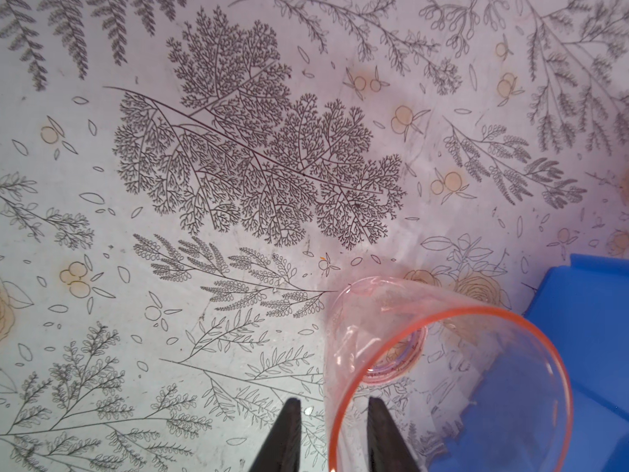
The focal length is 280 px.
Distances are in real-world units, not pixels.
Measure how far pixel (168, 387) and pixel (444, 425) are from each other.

7.1 in

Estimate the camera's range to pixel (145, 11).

6.0 in

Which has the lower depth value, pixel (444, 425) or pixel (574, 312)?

pixel (574, 312)

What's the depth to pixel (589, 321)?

5.5 in

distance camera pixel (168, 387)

6.6 in

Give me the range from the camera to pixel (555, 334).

6.0 in

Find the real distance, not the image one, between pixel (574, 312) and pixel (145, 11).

10.7 in

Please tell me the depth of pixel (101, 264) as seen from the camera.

6.3 in

